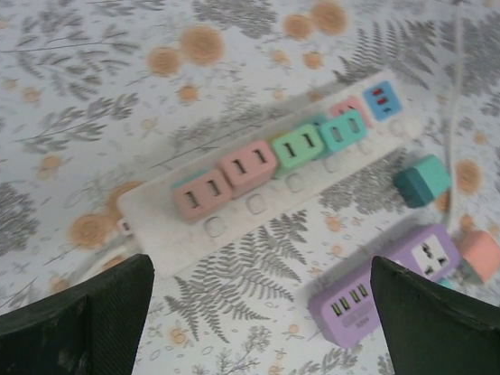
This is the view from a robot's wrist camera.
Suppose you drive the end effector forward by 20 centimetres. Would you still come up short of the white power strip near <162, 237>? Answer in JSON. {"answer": false}
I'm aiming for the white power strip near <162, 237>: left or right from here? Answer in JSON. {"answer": "left"}
